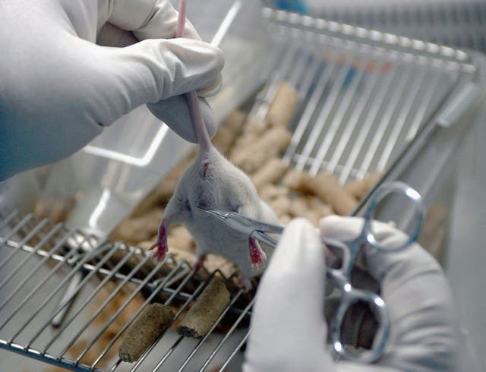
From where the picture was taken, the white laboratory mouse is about 431 mm away.
